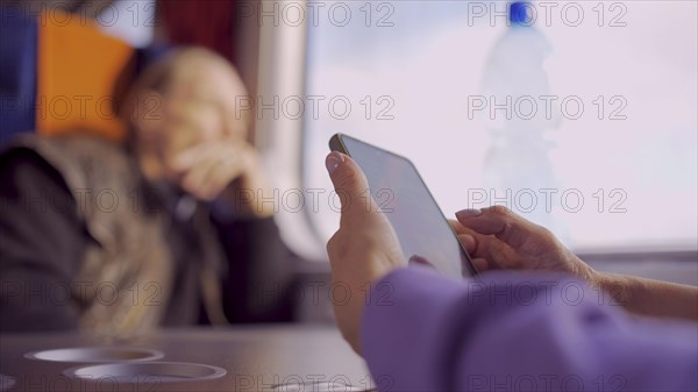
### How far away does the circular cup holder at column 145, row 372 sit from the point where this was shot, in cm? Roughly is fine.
Roughly 71 centimetres from the viewpoint.

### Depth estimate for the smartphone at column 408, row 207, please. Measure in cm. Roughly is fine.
I'd say 65 centimetres.

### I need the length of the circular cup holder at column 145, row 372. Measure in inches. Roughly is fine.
Roughly 4 inches.

